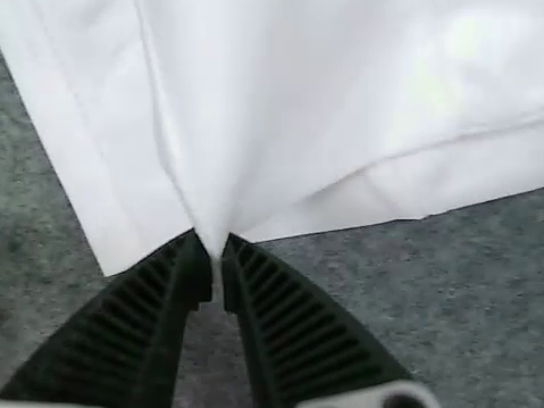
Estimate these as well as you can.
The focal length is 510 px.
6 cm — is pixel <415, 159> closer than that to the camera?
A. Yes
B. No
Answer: B
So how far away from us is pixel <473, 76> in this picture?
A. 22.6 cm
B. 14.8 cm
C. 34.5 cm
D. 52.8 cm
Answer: B
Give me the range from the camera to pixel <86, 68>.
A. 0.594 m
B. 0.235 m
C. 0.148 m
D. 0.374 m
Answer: C
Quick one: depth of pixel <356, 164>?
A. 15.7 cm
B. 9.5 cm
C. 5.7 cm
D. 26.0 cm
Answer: A
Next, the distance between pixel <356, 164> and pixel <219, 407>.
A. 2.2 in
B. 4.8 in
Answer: B
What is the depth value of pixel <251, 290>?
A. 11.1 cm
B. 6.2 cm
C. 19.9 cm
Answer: A
